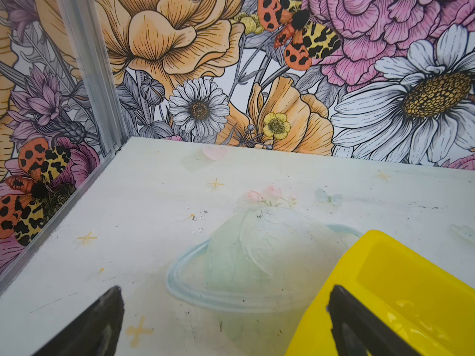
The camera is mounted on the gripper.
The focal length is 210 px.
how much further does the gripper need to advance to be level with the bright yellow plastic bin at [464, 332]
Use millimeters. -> 44 millimeters
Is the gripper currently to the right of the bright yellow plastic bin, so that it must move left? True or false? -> false
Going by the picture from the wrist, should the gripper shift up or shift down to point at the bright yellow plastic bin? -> down
